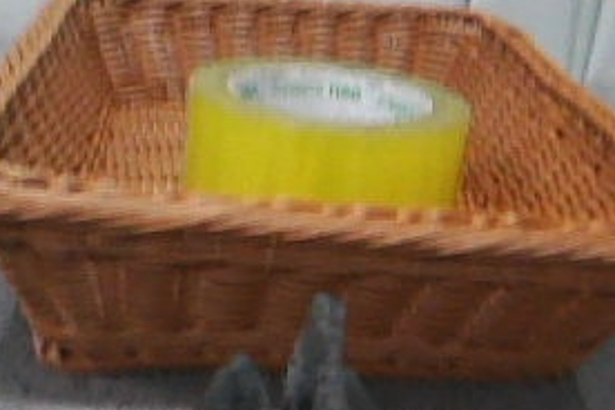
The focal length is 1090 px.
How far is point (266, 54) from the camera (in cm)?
60.8
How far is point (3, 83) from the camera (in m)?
0.399
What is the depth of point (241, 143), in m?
0.389
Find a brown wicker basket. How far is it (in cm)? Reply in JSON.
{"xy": [119, 221], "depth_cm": 28.6}
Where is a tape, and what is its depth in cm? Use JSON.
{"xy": [328, 128], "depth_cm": 38.0}
